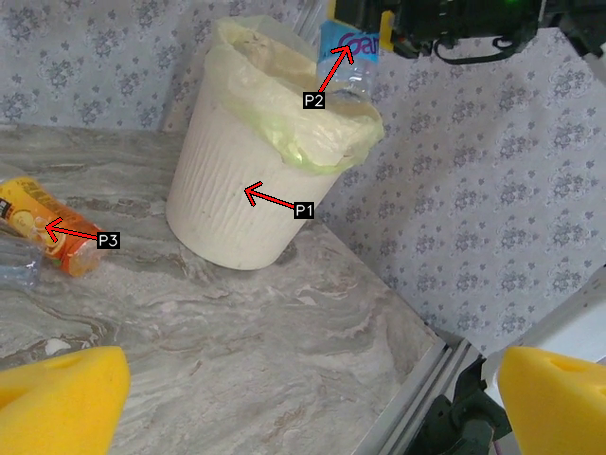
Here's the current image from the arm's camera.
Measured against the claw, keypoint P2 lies right.
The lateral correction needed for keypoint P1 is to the left.
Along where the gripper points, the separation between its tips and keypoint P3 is 30.6cm.
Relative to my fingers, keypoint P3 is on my left.
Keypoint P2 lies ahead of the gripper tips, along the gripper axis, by 40.0cm.
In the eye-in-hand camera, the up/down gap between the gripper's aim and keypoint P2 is 7.5cm up.
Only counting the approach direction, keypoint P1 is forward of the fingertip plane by 40.3cm.
